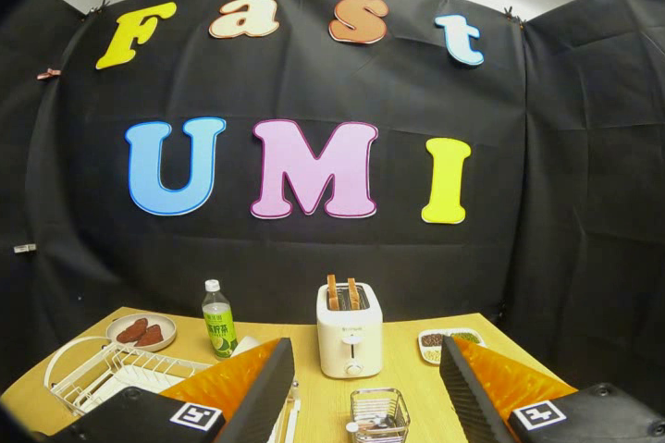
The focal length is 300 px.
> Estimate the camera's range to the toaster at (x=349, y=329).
Roughly 49.2 centimetres from the viewpoint.
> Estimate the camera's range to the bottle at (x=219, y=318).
Roughly 50.5 centimetres from the viewpoint.
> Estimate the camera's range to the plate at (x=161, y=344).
Roughly 49.7 centimetres from the viewpoint.
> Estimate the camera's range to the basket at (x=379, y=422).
Roughly 36.0 centimetres from the viewpoint.
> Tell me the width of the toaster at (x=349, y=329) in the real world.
roughly 11.5 centimetres
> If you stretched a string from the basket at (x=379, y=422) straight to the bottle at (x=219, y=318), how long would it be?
approx 36.3 centimetres
